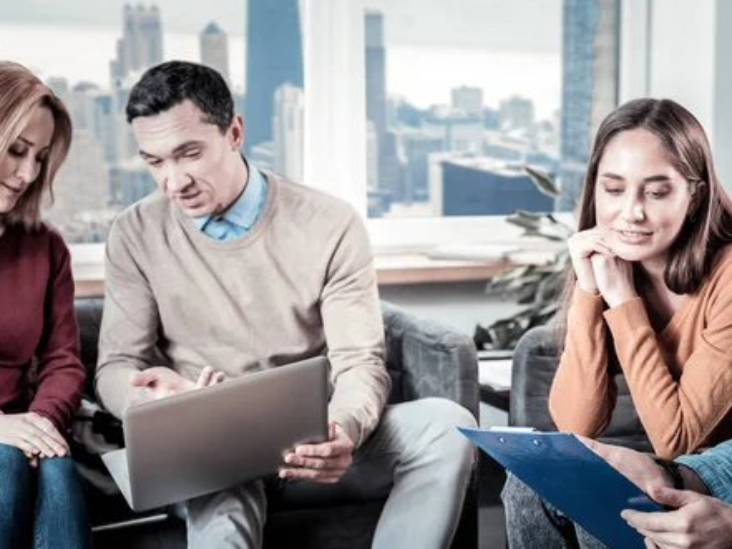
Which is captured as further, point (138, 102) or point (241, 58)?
point (241, 58)

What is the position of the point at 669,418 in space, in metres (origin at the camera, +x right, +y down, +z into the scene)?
(0.51, 0.24, 2.21)

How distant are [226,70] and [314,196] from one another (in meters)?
0.92

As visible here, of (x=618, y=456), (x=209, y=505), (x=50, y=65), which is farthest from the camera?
(x=50, y=65)

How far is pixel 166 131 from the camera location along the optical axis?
2.63m

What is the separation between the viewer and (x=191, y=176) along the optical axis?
105 inches

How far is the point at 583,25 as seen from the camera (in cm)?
386

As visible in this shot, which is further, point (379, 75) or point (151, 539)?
point (379, 75)

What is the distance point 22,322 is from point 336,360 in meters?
0.62

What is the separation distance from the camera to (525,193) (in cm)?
390

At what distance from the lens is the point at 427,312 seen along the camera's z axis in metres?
3.70

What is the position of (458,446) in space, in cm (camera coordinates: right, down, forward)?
(18, 33, 255)

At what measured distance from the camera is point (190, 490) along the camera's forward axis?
7.56 ft

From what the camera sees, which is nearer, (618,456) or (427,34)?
(618,456)

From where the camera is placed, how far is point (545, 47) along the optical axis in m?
3.86

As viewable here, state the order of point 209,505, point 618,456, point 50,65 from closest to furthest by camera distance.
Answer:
1. point 618,456
2. point 209,505
3. point 50,65

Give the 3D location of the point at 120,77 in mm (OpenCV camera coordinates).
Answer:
(-649, -522, 3529)

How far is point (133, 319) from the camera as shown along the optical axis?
2.73 meters

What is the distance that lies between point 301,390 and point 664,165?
745 millimetres

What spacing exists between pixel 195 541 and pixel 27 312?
1.93 ft

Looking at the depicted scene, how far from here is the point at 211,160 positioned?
8.77 ft

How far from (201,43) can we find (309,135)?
1.26 ft

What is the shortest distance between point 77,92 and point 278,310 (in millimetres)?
1106
